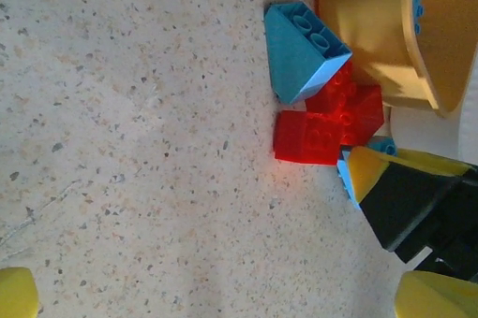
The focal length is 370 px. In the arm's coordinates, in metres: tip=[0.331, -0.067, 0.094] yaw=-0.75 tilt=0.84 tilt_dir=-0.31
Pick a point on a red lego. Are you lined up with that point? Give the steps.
Red lego: pixel (344, 113)
Where the gripper would land, going straight down: (73, 215)
Offset right in the image ≈ 0.180 m
Offset up in the image ≈ 0.038 m
Image right, in the arm's axes = (cos(yaw), sin(yaw)) = (cos(-0.75), sin(-0.75)) = (0.732, -0.682)
Image up, in the arm's axes = (-sin(yaw), cos(yaw)) = (0.682, 0.732)
Move = offset right × image right + offset up × image up = 0.180 × (0.732, -0.682) + 0.038 × (0.682, 0.732) = (0.158, -0.095) m
Target = tip + move = (0.331, -0.067) + (0.158, -0.095) = (0.489, -0.162) m
Length of the move = √(0.158² + (-0.095)²) = 0.184 m
Lined up (within 0.02 m)? 0.184 ≥ 0.02, so no
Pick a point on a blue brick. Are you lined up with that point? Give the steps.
Blue brick: pixel (306, 52)
Where the gripper would land, going straight down: (73, 215)
Offset right in the image ≈ 0.124 m
Offset up in the image ≈ 0.074 m
Image right, in the arm's axes = (cos(yaw), sin(yaw)) = (cos(-0.75), sin(-0.75)) = (0.732, -0.682)
Image up, in the arm's axes = (-sin(yaw), cos(yaw)) = (0.682, 0.732)
Move = offset right × image right + offset up × image up = 0.124 × (0.732, -0.682) + 0.074 × (0.682, 0.732) = (0.141, -0.030) m
Target = tip + move = (0.331, -0.067) + (0.141, -0.030) = (0.472, -0.097) m
Length of the move = √(0.141² + (-0.030)²) = 0.144 m
Lined up (within 0.02 m)? 0.144 ≥ 0.02, so no
